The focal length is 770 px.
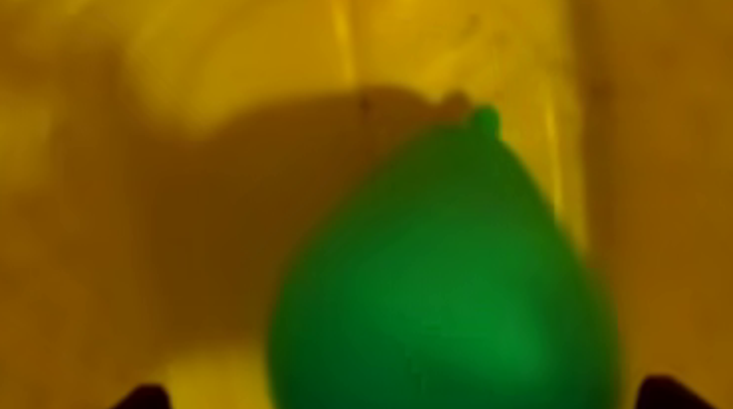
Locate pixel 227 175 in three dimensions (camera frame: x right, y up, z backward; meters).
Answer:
(-0.036, 0.008, -0.197)

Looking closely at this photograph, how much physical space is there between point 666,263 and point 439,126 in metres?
0.073

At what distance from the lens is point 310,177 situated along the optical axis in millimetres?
197

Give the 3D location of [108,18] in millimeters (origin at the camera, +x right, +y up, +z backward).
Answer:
(-67, 49, -189)

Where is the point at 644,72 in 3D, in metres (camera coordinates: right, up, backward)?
(0.072, 0.035, -0.189)

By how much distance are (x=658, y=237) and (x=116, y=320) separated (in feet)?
0.493

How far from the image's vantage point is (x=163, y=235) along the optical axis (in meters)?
0.200

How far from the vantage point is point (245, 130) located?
195mm

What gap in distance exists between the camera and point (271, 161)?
0.197 meters

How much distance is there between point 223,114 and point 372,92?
3.8 cm

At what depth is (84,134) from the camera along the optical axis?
0.639ft

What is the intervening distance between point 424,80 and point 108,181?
0.284 ft

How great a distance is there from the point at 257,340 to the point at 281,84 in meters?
0.069

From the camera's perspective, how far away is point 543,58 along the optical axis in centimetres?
19.2

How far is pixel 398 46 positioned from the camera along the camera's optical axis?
190mm

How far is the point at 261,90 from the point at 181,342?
7.2 centimetres

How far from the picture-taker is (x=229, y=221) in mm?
200

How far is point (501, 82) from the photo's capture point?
0.628ft
